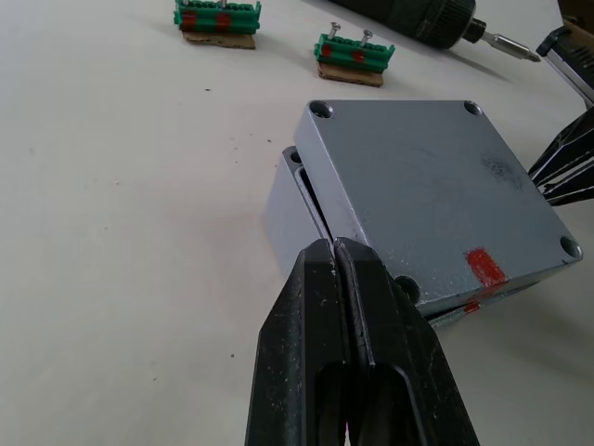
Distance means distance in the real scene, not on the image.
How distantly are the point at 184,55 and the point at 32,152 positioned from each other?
0.09m

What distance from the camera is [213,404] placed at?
4.54 inches

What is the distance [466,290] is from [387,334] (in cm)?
4.5

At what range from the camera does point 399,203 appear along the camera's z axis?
0.343 ft

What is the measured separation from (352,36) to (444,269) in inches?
8.32

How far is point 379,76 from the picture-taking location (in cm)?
23.1

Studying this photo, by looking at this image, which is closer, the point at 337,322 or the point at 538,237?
the point at 337,322

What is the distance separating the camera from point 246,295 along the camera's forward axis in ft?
0.45

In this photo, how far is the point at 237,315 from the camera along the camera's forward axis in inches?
5.20

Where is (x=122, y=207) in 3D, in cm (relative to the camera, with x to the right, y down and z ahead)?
(-6.9, -0.6, 14.2)

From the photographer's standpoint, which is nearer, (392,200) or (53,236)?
(392,200)

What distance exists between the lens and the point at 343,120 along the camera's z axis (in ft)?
0.37

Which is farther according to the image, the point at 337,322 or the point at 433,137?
the point at 433,137

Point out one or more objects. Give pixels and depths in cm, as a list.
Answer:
- lid (427, 195): 10.9 cm
- electric screwdriver (423, 18): 25.4 cm
- deeper grey box (277, 208): 13.1 cm

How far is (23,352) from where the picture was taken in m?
0.11

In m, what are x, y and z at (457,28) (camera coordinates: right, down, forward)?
(0.113, -0.137, 0.256)

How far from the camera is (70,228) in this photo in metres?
0.13

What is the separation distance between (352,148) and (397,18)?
0.20 meters
